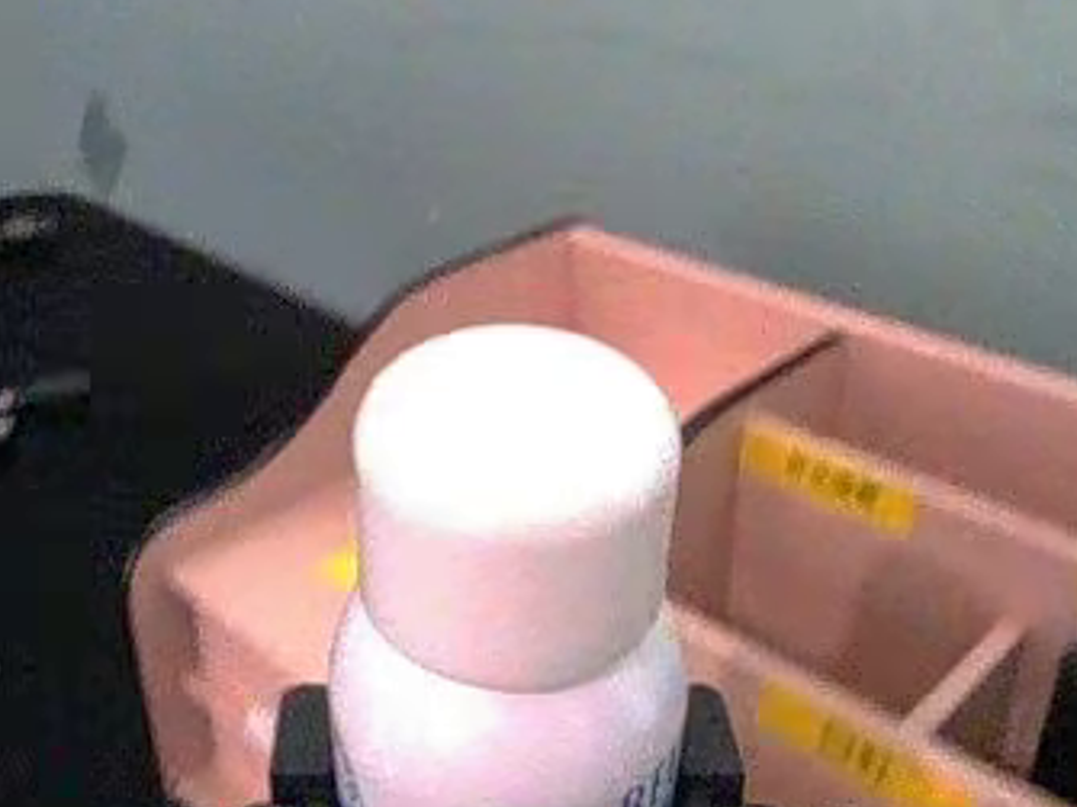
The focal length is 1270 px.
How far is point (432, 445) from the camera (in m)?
0.119
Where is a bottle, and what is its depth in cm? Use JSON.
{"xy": [503, 670], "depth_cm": 12.3}
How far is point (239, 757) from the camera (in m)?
0.372
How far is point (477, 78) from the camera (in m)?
0.574
